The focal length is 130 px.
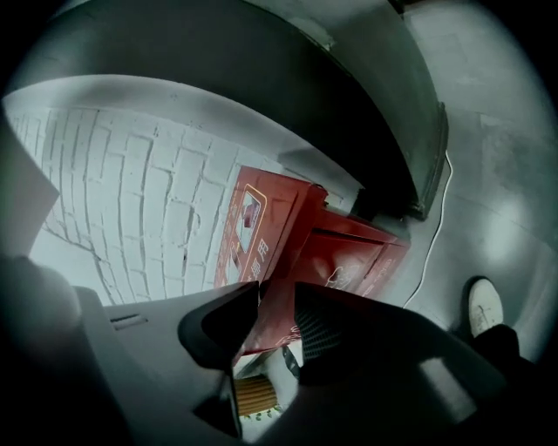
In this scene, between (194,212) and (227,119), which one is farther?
(194,212)

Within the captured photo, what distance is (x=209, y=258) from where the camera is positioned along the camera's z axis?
35.7 cm

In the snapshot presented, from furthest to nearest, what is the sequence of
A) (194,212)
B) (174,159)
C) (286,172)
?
(286,172) > (194,212) > (174,159)

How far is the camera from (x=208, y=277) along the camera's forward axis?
381mm

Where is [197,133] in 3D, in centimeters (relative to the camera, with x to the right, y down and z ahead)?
(-17.1, -18.6, 22.3)

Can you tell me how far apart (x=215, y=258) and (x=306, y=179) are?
35.4 centimetres

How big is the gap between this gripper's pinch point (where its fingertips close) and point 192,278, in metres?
0.392

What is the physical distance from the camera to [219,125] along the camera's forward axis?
229 millimetres

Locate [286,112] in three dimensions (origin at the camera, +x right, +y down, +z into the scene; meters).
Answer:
(0.017, -0.235, 0.237)

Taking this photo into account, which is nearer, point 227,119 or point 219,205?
point 227,119

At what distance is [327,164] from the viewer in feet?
1.187

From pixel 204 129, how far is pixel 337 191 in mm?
421

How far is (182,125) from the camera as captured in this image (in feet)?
0.664

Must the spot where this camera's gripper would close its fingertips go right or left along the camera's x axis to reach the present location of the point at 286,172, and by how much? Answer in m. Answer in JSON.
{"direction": "right", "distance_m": 0.028}

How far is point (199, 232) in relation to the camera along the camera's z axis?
0.316m

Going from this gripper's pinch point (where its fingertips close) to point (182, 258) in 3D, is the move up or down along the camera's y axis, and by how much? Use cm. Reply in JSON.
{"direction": "down", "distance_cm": 5.3}

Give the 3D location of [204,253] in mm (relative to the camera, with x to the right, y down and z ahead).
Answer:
(-213, 91, 345)

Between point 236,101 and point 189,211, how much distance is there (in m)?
0.267

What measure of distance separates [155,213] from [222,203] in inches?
6.82

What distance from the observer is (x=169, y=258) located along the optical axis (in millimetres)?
308

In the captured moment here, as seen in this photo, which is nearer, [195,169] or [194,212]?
[195,169]

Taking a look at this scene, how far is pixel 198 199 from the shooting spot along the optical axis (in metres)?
0.284

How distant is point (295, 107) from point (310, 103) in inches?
1.68

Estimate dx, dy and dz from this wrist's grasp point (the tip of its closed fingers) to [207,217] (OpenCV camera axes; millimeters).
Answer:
(-173, -63, 202)

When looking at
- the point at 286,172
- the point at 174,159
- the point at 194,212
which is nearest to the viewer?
the point at 174,159

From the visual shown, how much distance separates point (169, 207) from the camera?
0.262m

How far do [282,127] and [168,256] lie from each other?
456 millimetres
